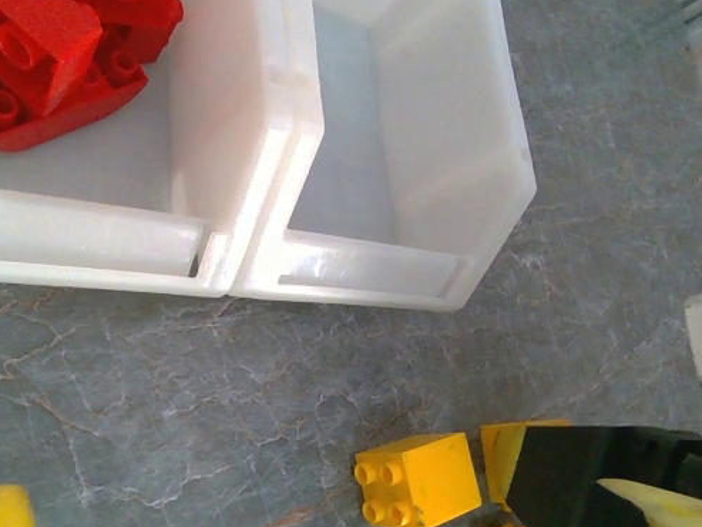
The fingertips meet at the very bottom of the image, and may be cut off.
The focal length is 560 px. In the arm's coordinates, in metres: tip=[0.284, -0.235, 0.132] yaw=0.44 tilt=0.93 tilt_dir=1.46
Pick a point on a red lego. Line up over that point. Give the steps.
Red lego: at (4, 12)
Going straight down, the gripper lands at: (102, 495)
Offset right in the picture ≈ -0.054 m
Offset up in the picture ≈ 0.126 m
Picture right, in the arm's axes = (cos(yaw), sin(yaw)) = (cos(0.44), sin(0.44)) = (0.905, 0.426)
Picture up, in the arm's axes = (-sin(yaw), cos(yaw)) = (-0.426, 0.905)
Move = offset right · picture right + offset up · picture up = -0.054 · (0.905, 0.426) + 0.126 · (-0.426, 0.905) = (-0.103, 0.091) m
Target = tip + move = (0.284, -0.235) + (-0.103, 0.091) = (0.181, -0.144) m
Distance to move = √((-0.103)² + 0.091²) = 0.137 m
Lined up already (within 0.02 m)? 0.137 ≥ 0.02, so no
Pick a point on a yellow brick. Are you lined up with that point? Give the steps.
Yellow brick: at (419, 482)
Going straight down, the gripper lands at: (102, 495)
Offset right in the picture ≈ 0.115 m
Offset up in the picture ≈ 0.003 m
Picture right, in the arm's axes = (cos(yaw), sin(yaw)) = (cos(0.44), sin(0.44)) = (0.905, 0.426)
Picture up, in the arm's axes = (-sin(yaw), cos(yaw)) = (-0.426, 0.905)
Move = offset right · picture right + offset up · picture up = 0.115 · (0.905, 0.426) + 0.003 · (-0.426, 0.905) = (0.103, 0.052) m
Target = tip + move = (0.284, -0.235) + (0.103, 0.052) = (0.387, -0.183) m
Distance to move = √(0.103² + 0.052²) = 0.115 m
Lined up (within 0.02 m)? 0.115 ≥ 0.02, so no
